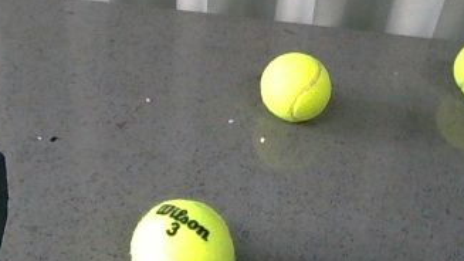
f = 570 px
How far forward, along the gripper's axis, is the ball at x=180, y=247 from the tips of the jaws? Tell me briefly.

16.8 centimeters more.

In the wrist camera image, what side-to-side and up-down translation aligns the tool tip with the ball at x=180, y=247? Answer in a sentence.

Shift 1.0 centimeters to the left and 20.8 centimeters down.

